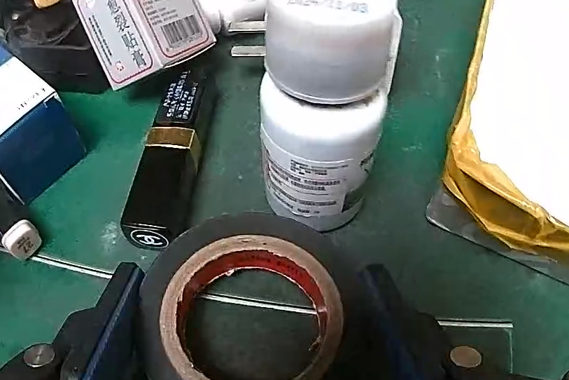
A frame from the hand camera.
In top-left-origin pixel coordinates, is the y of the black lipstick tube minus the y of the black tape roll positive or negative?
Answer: negative
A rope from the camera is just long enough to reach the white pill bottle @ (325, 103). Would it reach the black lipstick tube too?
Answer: no
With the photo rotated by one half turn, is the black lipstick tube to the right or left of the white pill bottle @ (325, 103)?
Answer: right
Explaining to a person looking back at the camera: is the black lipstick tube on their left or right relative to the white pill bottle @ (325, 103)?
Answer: right
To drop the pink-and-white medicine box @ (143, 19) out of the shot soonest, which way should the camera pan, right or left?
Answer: right
